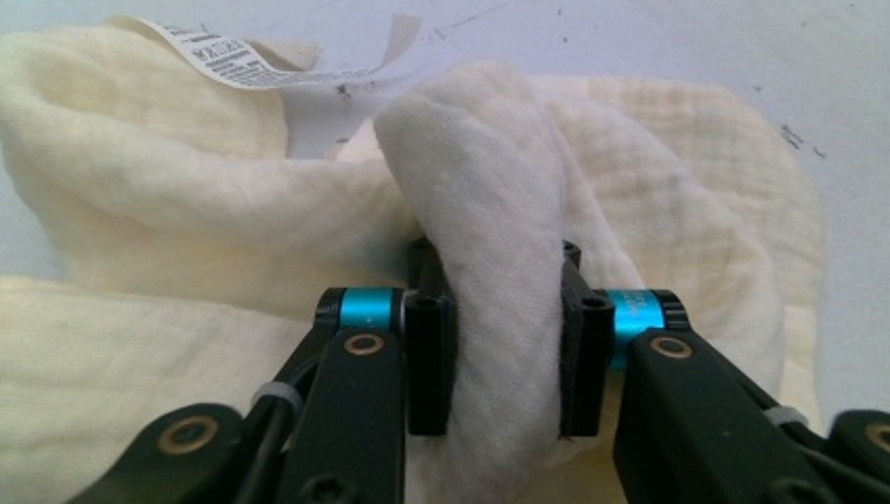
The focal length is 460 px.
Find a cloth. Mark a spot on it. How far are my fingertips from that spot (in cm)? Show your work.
Where the fingertips would meet: at (484, 282), depth ~ 11.4 cm
Cloth: at (208, 229), depth ~ 10.0 cm
Forward = object depth - fingertip depth = 10.0 - 11.4 = -1.4 cm
Right of the fingertips ~ -6.1 cm
Down from the fingertips ~ -1.2 cm
Distance = sqrt(forward**2 + right**2 + down**2) = sqrt((-1.4)**2 + (-6.1)**2 + (-1.2)**2) = 6.4 cm
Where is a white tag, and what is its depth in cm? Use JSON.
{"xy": [223, 57], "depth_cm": 13.2}
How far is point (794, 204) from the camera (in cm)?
12.2
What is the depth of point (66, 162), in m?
0.09
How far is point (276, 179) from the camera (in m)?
0.10
